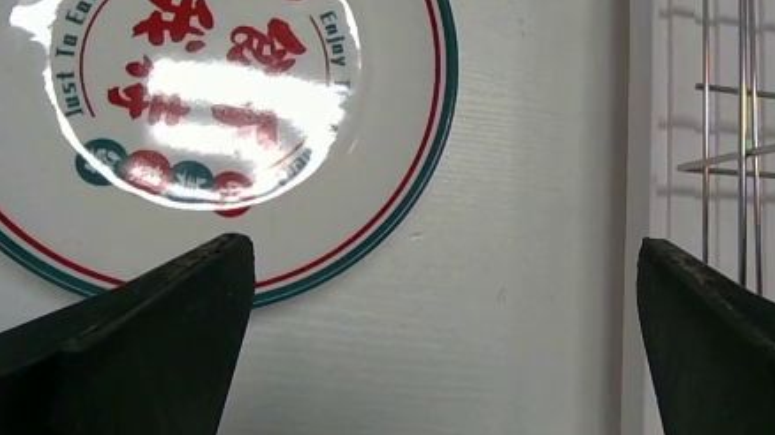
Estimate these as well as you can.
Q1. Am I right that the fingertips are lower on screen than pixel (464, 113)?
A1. yes

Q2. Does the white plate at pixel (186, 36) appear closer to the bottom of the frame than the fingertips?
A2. no

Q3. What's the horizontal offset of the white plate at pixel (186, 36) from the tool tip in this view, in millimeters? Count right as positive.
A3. -109

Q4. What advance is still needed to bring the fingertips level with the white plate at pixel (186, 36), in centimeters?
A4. 13.8

